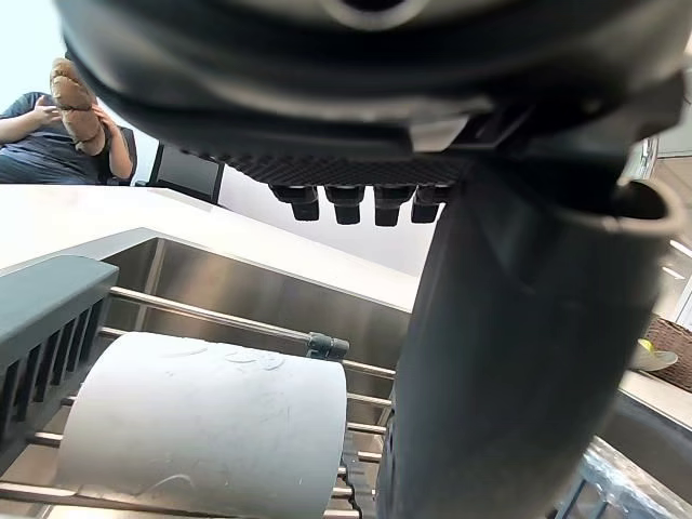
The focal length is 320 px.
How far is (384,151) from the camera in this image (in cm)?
5.3

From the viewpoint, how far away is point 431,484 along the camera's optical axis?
70 millimetres

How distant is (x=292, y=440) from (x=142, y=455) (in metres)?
0.054

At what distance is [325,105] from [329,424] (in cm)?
12.3

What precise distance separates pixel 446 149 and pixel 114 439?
0.146 m

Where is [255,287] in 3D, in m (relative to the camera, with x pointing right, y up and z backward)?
(-0.128, -0.015, -0.391)

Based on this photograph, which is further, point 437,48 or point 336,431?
point 336,431

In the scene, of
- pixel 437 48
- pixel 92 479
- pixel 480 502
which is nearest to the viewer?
pixel 437 48

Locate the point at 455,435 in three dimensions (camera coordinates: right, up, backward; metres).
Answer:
(0.018, -0.031, -0.061)

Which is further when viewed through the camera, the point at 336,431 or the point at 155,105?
the point at 336,431

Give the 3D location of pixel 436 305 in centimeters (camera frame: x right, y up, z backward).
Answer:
(1.4, -0.6, -6.2)

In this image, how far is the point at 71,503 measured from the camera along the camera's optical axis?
11.8 cm

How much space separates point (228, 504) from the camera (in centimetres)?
12.5

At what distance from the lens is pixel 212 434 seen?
120 millimetres

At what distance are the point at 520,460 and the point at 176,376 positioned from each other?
0.122 m

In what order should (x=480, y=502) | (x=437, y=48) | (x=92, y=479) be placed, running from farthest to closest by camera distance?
(x=92, y=479) → (x=480, y=502) → (x=437, y=48)

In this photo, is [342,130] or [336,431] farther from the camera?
[336,431]

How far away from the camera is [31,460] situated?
0.117 meters

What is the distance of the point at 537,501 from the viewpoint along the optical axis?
5.9 cm

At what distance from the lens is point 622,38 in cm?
3.7

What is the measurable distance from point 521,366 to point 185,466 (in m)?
0.128

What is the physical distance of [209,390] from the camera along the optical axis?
12.6cm

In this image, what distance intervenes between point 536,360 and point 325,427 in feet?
0.344
